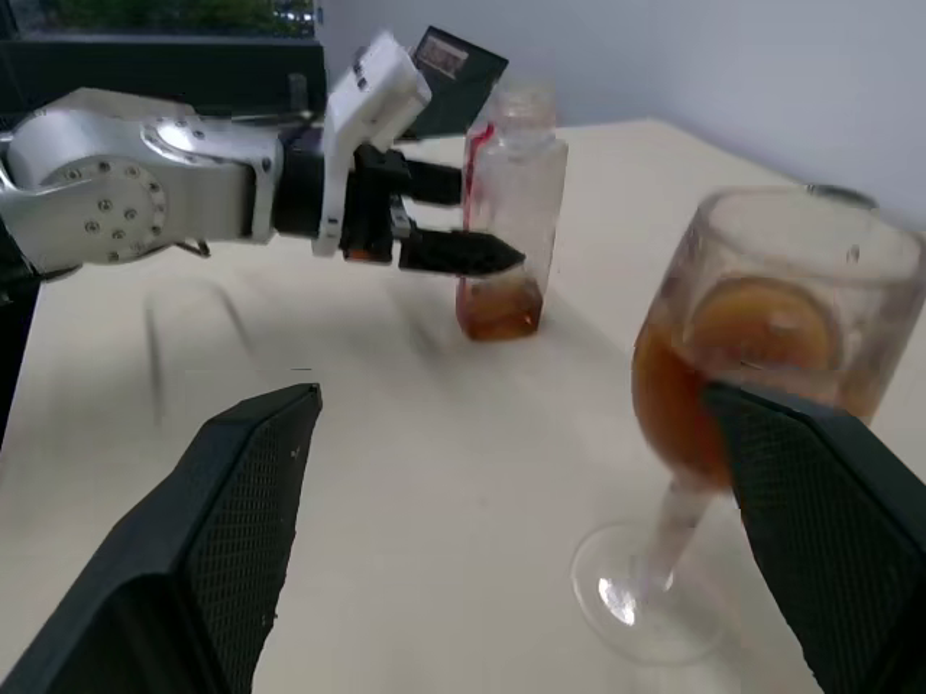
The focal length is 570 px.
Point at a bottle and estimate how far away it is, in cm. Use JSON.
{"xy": [515, 155], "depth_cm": 30.6}
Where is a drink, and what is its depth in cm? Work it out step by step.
Pixel: (497, 310)
Endpoints: (457, 313), (542, 304)
Apparent size = √((542 − 457)² + (313 − 304)²) = 85 px
Actual size ≈ 5.7 cm
Distance = focal length × actual size / apparent size = 570 × 5.7 / 85 = 38.2 cm
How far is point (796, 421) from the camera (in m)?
0.08
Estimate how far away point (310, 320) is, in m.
0.40
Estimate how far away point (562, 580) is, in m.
0.25
